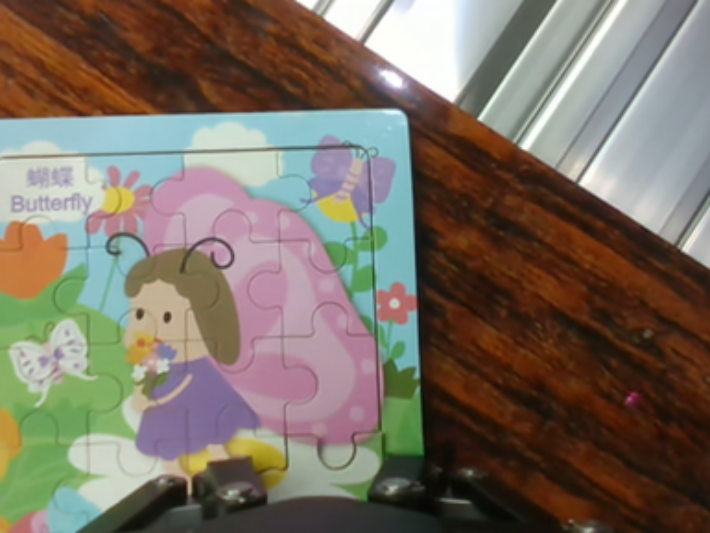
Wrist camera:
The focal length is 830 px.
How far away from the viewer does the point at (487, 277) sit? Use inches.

10.9 in.

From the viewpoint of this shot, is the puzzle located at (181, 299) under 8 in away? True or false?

False.

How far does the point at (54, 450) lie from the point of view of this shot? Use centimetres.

26.3 cm.

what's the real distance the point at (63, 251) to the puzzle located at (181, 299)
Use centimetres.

4.1 cm.

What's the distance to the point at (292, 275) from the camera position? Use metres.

0.269 m.

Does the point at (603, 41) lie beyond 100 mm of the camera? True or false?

True.

